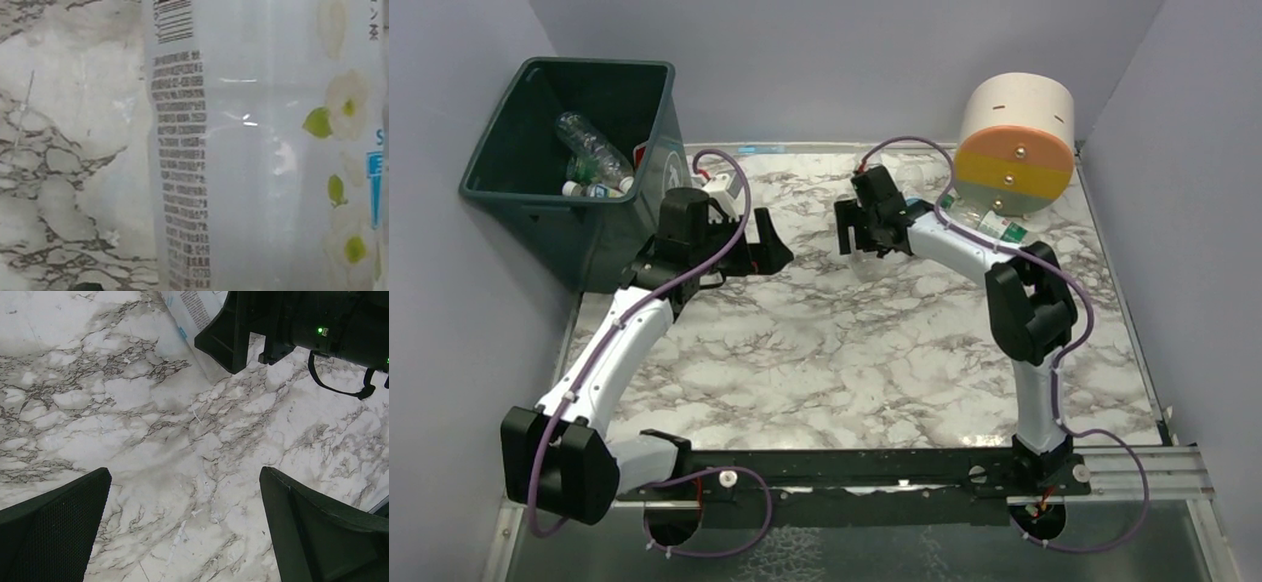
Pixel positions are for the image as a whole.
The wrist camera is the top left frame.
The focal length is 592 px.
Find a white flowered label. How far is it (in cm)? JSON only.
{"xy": [268, 191], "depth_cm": 13.4}
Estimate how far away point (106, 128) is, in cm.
19.9
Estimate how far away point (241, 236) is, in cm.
13.6
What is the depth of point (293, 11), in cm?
12.8
